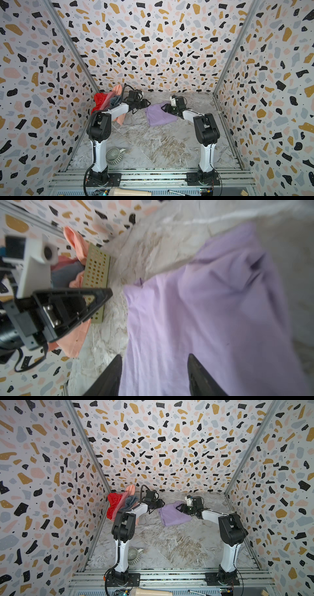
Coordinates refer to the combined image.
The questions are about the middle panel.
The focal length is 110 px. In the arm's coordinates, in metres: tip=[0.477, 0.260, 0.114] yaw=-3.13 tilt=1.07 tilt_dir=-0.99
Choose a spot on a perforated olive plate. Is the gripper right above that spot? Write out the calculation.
Perforated olive plate: pixel (96, 272)
Spot straight below the gripper: (197, 352)
Error right in the image ≈ -0.319 m
Error up in the image ≈ 0.237 m
Image right, in the arm's axes = (cos(yaw), sin(yaw)) = (cos(-3.13), sin(-3.13)) = (-1.000, -0.012)
Image up, in the arm's axes = (-sin(yaw), cos(yaw)) = (0.012, -1.000)
Move = error right * image right + error up * image up = -0.319 * (-1.000, -0.012) + 0.237 * (0.012, -1.000) = (0.322, -0.233) m
New position = tip + move = (0.477, 0.260) + (0.322, -0.233) = (0.799, 0.027) m
Distance to move = sqrt(0.322^2 + (-0.233)^2) = 0.397 m
Lined up (within 0.02 m)? 0.397 >= 0.02, so no
